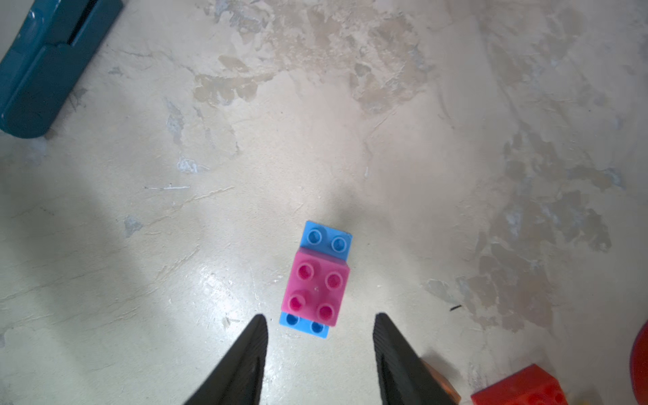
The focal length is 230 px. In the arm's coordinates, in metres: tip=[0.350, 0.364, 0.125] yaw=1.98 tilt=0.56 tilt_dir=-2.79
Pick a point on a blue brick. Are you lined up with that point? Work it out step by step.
Blue brick: at (325, 239)
Going straight down, the gripper lands at: (319, 304)
Error right in the picture ~ 0.003 m
Error up in the picture ~ 0.032 m
Picture right, in the arm's axes = (cos(yaw), sin(yaw)) = (cos(1.98), sin(1.98)) = (-0.398, 0.917)
Picture up, in the arm's axes = (-sin(yaw), cos(yaw)) = (-0.917, -0.398)
Move = error right * picture right + error up * picture up = 0.003 * (-0.398, 0.917) + 0.032 * (-0.917, -0.398) = (-0.031, -0.010) m
New position = tip + move = (0.350, 0.364) + (-0.031, -0.010) = (0.319, 0.354) m
Distance to move = sqrt((-0.031)**2 + (-0.010)**2) = 0.033 m
Lined up (within 0.02 m)? 0.033 >= 0.02, so no
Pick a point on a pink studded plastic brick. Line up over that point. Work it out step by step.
Pink studded plastic brick: at (314, 296)
Going straight down, the gripper lands at: (319, 304)
Error right in the picture ~ -0.004 m
Error up in the picture ~ 0.004 m
Picture right, in the arm's axes = (cos(yaw), sin(yaw)) = (cos(1.98), sin(1.98)) = (-0.398, 0.917)
Picture up, in the arm's axes = (-sin(yaw), cos(yaw)) = (-0.917, -0.398)
Move = error right * picture right + error up * picture up = -0.004 * (-0.398, 0.917) + 0.004 * (-0.917, -0.398) = (-0.002, -0.005) m
New position = tip + move = (0.350, 0.364) + (-0.002, -0.005) = (0.348, 0.359) m
Distance to move = sqrt((-0.002)**2 + (-0.005)**2) = 0.005 m
Lined up before the move (within 0.02 m)? 0.005 < 0.02, so yes
